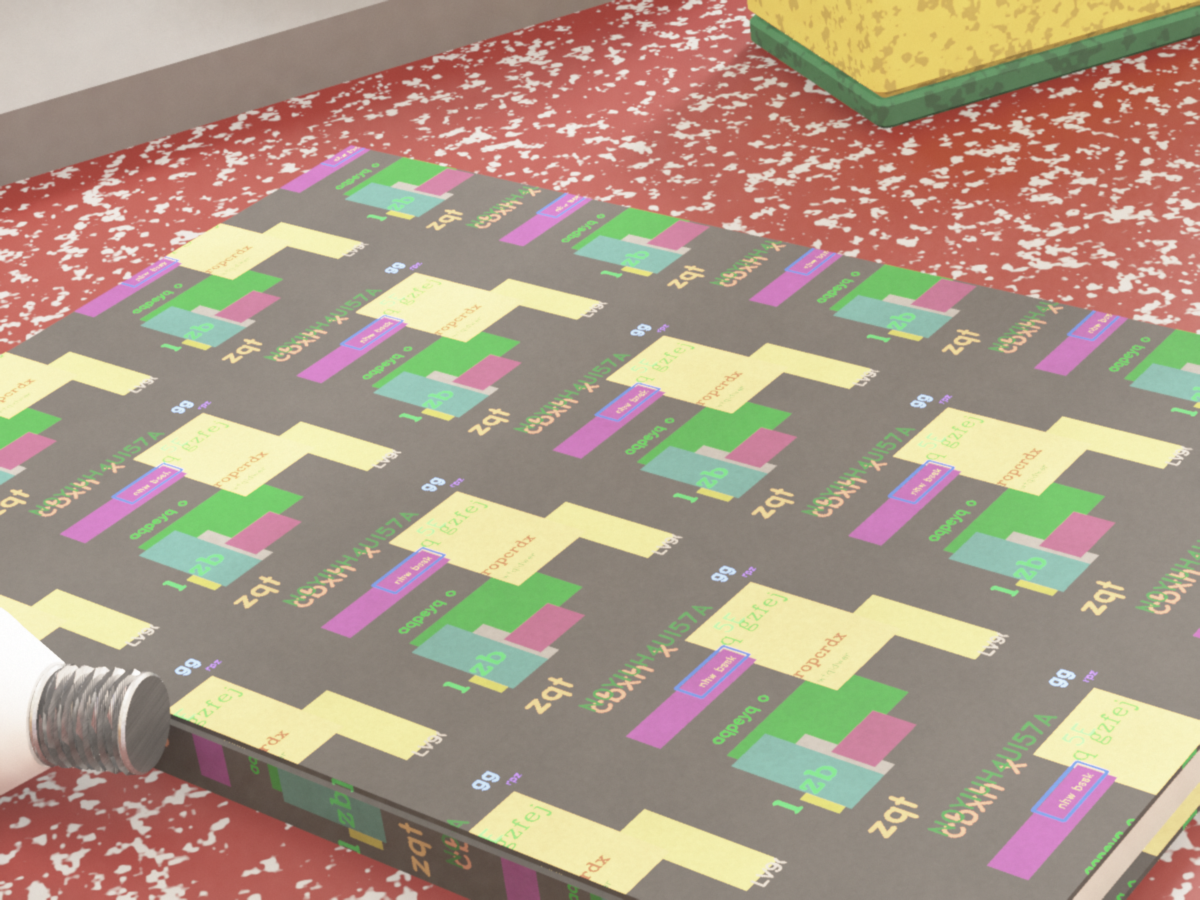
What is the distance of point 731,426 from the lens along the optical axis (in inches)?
16.52

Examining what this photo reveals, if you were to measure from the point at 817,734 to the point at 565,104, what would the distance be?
0.774ft

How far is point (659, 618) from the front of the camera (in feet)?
1.237

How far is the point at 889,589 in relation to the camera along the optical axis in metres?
0.377

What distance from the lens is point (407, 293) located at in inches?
18.52

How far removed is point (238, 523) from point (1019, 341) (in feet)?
0.408

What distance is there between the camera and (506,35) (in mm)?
594

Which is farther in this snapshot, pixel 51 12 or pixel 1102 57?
pixel 51 12

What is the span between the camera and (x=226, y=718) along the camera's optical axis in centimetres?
36.8

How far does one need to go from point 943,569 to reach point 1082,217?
13.0 cm

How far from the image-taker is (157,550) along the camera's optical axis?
0.407 m

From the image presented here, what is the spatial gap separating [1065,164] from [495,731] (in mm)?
200

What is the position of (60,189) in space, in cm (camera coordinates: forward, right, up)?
(55.1, -10.7, 5.2)

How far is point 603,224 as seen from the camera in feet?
1.590

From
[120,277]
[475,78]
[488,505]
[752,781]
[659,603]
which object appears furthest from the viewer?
[475,78]

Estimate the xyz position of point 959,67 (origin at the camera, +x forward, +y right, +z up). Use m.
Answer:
(0.530, 0.069, 0.073)

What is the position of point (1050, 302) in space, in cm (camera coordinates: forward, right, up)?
(44.2, 7.2, 2.4)

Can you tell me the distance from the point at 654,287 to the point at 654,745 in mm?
127

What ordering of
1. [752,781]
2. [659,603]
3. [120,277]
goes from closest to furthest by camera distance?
[752,781] → [659,603] → [120,277]

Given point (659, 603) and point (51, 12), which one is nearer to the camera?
point (659, 603)

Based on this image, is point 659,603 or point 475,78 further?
point 475,78

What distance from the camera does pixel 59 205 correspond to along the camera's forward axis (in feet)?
1.784
